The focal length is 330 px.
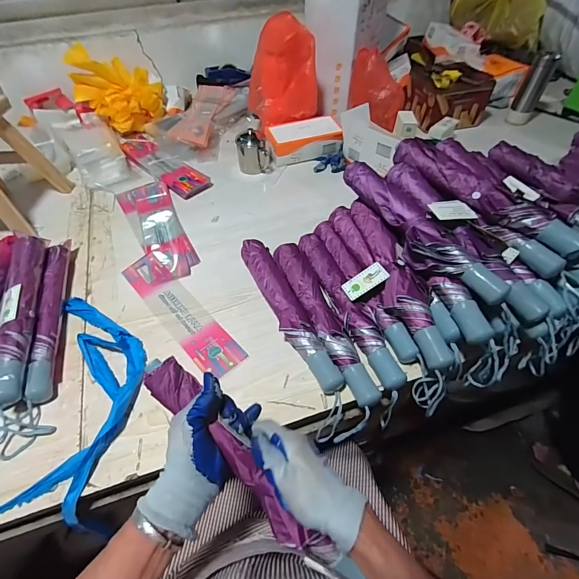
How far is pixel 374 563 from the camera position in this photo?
296 millimetres

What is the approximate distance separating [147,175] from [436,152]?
0.697 metres

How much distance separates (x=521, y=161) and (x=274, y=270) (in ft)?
1.834

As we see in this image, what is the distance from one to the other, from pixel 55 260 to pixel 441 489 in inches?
49.02

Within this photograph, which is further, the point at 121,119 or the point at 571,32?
the point at 571,32

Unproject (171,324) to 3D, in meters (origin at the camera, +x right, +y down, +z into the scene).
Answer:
(-0.213, 0.064, 0.590)

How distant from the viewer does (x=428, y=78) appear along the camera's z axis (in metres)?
1.008

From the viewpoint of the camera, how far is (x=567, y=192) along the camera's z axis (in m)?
0.669

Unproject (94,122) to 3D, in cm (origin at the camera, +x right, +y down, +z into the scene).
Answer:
(-60.7, -51.6, 102.1)

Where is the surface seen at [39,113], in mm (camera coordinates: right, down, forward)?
(-743, -519, 967)

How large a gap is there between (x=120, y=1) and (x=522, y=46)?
1.348 metres

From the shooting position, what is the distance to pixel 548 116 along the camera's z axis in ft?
3.670

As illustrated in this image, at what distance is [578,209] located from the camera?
0.605 meters

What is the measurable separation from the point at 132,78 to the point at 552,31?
4.808 ft

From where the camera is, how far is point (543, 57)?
0.972 m

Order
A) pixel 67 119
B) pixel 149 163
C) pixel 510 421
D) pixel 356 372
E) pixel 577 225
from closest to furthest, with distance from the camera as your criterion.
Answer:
pixel 356 372
pixel 577 225
pixel 149 163
pixel 67 119
pixel 510 421

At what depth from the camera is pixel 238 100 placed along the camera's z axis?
3.626 ft

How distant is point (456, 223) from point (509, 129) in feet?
2.600

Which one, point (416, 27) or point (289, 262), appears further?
point (416, 27)

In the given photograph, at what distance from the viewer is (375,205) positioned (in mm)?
587

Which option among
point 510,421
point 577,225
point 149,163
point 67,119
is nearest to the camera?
point 577,225

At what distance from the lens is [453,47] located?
42.79 inches

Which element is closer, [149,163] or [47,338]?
[47,338]
